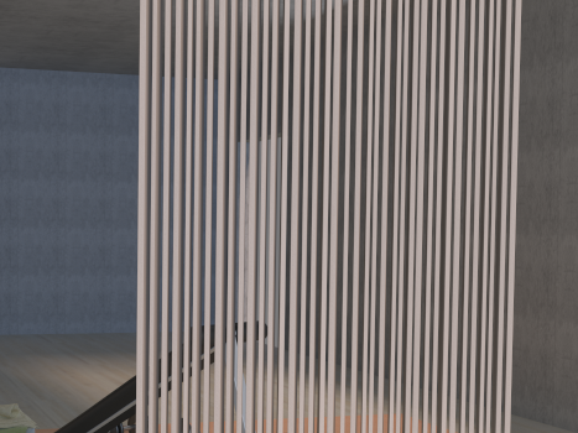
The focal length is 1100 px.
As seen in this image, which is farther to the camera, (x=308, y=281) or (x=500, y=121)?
(x=308, y=281)

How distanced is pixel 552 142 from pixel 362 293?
2667 mm

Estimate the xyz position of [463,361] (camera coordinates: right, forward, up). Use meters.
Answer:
(0.49, 3.11, -0.41)

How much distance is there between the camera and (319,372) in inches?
116

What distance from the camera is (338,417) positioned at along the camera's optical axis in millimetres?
6602

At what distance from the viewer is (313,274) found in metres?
2.93

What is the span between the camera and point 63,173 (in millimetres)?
11451

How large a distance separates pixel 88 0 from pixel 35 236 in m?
4.01

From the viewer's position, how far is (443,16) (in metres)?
3.08

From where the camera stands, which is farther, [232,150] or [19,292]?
[19,292]

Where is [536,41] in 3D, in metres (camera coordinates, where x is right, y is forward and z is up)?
(1.47, 6.79, 1.04)

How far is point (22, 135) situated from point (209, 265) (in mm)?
8904

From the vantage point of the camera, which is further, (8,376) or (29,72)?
(29,72)

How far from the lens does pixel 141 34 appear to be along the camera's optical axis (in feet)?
9.06

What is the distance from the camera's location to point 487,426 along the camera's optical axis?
314 centimetres

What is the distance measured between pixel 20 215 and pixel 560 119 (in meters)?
6.45

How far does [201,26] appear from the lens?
283cm

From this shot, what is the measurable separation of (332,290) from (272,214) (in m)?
0.27

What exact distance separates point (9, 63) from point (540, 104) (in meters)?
6.09

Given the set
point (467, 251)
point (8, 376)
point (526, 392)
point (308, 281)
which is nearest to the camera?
point (467, 251)

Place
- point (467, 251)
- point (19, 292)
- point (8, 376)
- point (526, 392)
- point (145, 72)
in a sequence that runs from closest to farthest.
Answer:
point (145, 72)
point (467, 251)
point (526, 392)
point (8, 376)
point (19, 292)

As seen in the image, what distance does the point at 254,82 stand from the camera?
2.87 m

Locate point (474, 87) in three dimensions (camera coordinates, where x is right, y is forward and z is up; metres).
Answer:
(1.21, 7.41, 0.84)
